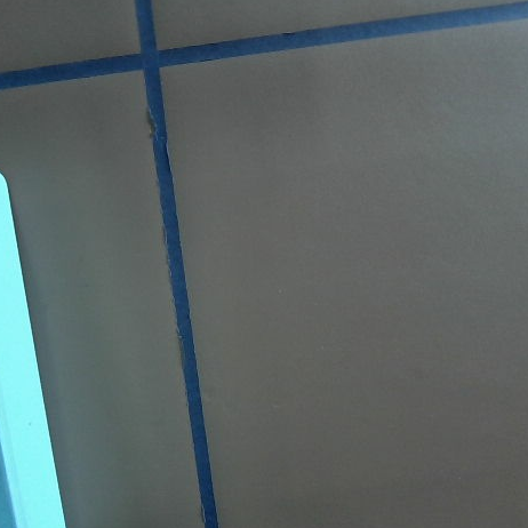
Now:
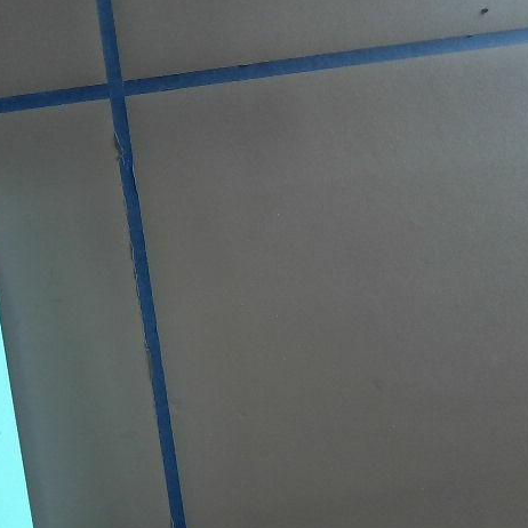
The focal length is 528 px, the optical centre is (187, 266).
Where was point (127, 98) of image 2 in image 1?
[162, 70]
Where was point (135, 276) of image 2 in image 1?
[168, 261]
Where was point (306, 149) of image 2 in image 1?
[355, 126]
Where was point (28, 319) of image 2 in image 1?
[56, 305]
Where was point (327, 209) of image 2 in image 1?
[374, 192]
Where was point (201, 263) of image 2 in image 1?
[238, 248]
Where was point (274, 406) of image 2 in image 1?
[311, 396]
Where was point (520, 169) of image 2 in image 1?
out of view
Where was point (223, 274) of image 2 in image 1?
[261, 260]
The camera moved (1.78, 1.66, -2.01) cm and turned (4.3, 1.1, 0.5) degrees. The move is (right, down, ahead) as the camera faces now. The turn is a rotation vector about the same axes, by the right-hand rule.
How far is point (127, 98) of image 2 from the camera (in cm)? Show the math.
Same point in image 1: (162, 70)
Lens distortion: small
Without the rotation = (162, 70) rotated by (-4.3, -1.1, -0.5) degrees = (151, 114)
Parallax in x = 151 − 127 = 24 px
Pixels from centre = 151 − 187 = -36 px
Depth = (focal length × move right − pixels from centre × move ahead) ÷ parallax = (528 × 1.78 − (-36) × (-2.01)) ÷ 24 = (939.84 − 72.36) ÷ 24 = 867.48 ÷ 24 = 36.1 cm
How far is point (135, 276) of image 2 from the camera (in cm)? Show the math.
Same point in image 1: (168, 261)
Lens distortion: small
Without the rotation = (168, 261) rotated by (-4.3, -1.1, -0.5) degrees = (158, 301)
Parallax in y = 301 − 276 = 25 px
Pixels from centre = 301 − 266 = 35 px
Depth = (focal length × move down − pixels from centre × move ahead) ÷ parallax = (528 × 1.66 − 35 × (-2.01)) ÷ 25 = (876.48 − (-70.35)) ÷ 25 = 946.83 ÷ 25 = 37.9 cm
